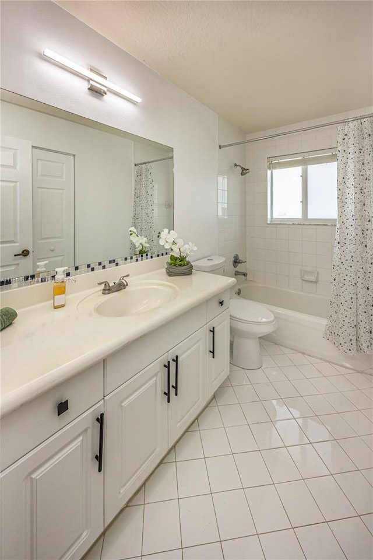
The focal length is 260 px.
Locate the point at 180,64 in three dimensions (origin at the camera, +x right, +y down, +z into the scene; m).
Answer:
(-0.04, -1.41, 1.72)

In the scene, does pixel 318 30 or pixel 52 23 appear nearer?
pixel 52 23

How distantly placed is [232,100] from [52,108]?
1618 mm

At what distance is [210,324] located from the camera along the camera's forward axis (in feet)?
5.12

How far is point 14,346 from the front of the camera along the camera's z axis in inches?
32.2

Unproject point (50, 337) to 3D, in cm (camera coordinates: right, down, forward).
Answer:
(-46, 19, 89)

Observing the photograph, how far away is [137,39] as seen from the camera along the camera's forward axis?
1.48 metres

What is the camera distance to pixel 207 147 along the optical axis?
239 cm

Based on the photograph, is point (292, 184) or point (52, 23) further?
point (292, 184)

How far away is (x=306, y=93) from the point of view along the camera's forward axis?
7.01 feet

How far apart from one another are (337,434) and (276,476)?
508mm

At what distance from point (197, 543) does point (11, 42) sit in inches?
84.2

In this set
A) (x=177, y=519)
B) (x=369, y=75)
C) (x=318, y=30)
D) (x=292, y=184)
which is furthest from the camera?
(x=292, y=184)

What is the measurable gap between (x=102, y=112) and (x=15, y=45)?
447mm

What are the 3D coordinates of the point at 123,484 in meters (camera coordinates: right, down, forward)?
(-0.24, 0.79, 1.01)

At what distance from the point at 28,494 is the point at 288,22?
2237mm

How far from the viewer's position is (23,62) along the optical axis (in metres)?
1.11

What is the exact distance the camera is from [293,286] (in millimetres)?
3035

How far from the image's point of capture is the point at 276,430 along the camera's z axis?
5.12ft

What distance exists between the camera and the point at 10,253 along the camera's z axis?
1125 millimetres

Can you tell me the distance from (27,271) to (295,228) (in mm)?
2696

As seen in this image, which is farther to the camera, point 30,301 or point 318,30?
point 318,30

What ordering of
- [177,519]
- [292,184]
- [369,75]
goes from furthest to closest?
[292,184] > [369,75] > [177,519]
